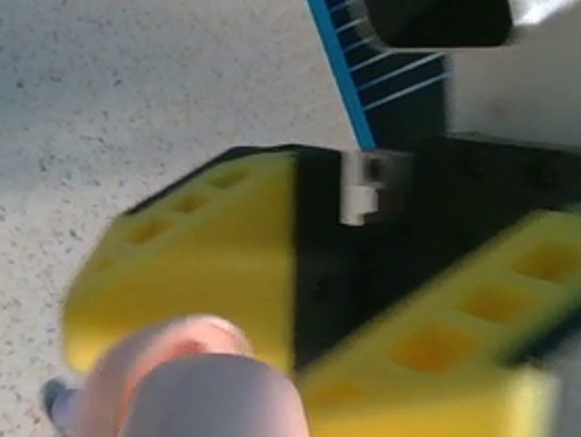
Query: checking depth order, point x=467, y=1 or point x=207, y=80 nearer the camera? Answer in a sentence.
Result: Between point x=207, y=80 and point x=467, y=1, the nearer to the camera turns out to be point x=467, y=1.
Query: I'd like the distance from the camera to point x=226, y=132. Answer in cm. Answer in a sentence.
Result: The scene depth at point x=226, y=132 is 50.2 cm.
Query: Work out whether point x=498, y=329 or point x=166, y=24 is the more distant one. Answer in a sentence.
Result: Comparing point x=166, y=24 and point x=498, y=329, the more distant object is point x=166, y=24.
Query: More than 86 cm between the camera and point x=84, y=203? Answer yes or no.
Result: no
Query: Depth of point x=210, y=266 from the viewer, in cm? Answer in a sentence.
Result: The distance between the lens and point x=210, y=266 is 16.7 cm.
